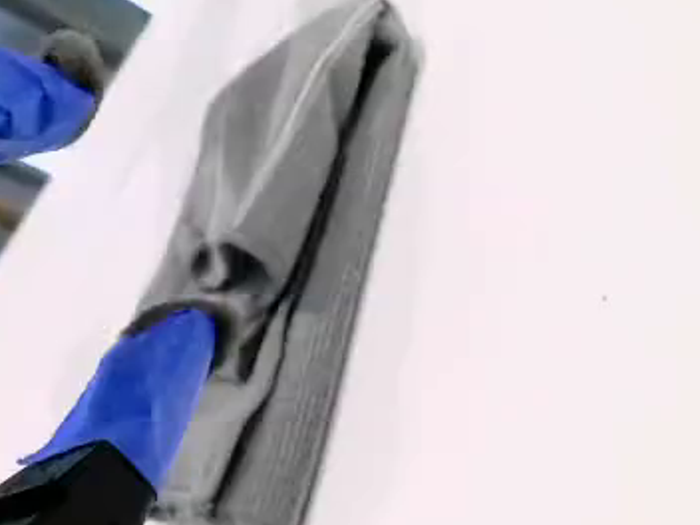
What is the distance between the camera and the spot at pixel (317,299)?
0.285 metres.

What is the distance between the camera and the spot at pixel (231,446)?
0.273 metres.

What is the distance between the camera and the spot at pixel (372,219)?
0.289 metres.

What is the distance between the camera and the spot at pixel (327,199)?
0.306 metres.

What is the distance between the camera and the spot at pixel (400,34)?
0.325 metres.

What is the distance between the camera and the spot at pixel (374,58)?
0.326 metres.

